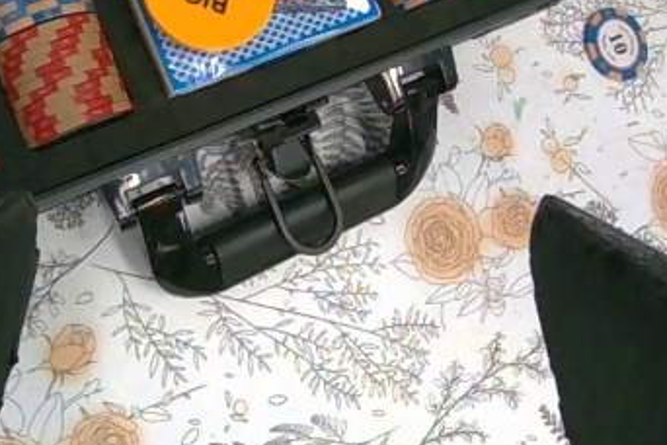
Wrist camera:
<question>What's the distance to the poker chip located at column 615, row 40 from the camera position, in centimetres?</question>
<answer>45.1</answer>
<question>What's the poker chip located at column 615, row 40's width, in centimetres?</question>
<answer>4.0</answer>
